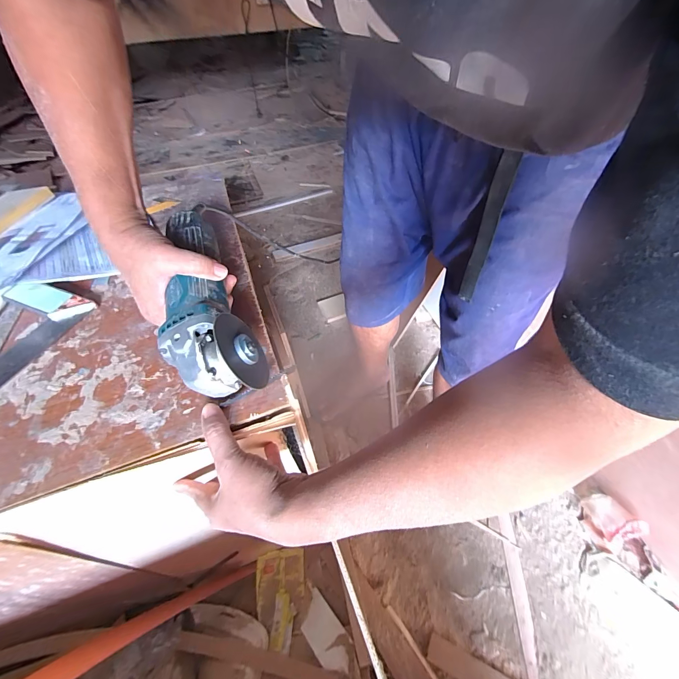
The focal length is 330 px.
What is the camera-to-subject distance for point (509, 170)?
15.54 inches

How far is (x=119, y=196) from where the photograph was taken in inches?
13.10

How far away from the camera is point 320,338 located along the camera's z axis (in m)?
1.14

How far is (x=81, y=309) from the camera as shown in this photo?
0.42 meters

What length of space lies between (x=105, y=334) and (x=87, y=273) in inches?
4.91

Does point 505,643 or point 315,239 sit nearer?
point 505,643

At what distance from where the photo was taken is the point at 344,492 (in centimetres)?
23.2

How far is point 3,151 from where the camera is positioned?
1.86 meters

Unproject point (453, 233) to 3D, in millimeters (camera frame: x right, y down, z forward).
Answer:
(174, -161, 503)

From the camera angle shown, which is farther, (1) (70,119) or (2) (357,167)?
(2) (357,167)

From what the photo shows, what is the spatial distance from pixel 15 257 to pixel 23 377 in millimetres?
194

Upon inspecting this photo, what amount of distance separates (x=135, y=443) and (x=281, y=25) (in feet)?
8.09

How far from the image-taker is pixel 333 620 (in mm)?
643

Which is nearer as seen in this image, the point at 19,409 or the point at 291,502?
the point at 291,502

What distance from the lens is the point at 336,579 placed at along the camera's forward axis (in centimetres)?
69.2

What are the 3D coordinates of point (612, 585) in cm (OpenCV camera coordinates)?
(54.6, 49.2, 66.3)

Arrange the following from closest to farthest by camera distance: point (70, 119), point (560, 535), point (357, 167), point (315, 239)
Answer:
1. point (70, 119)
2. point (357, 167)
3. point (560, 535)
4. point (315, 239)

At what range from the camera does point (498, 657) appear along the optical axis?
0.61 meters

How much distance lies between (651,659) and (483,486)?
0.80 meters

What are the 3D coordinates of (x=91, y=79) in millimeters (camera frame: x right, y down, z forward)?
(-226, -237, 302)

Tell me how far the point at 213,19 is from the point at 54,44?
221.9cm

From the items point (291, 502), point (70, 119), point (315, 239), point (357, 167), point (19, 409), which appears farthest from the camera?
point (315, 239)

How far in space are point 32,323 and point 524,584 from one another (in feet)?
3.17
